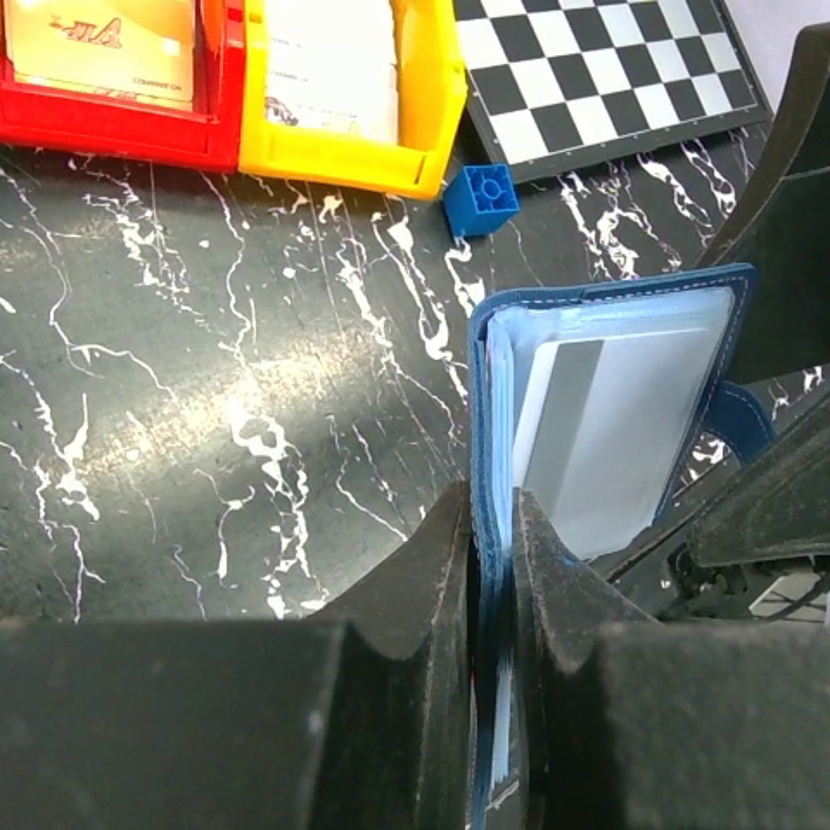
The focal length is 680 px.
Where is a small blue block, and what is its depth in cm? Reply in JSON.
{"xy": [481, 197], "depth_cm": 43.3}
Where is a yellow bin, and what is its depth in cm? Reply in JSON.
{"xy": [277, 151], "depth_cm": 37.2}
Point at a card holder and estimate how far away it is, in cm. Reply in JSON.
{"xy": [600, 384], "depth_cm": 17.3}
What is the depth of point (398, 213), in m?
0.446
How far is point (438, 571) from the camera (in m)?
0.094
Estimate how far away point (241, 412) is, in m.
0.380
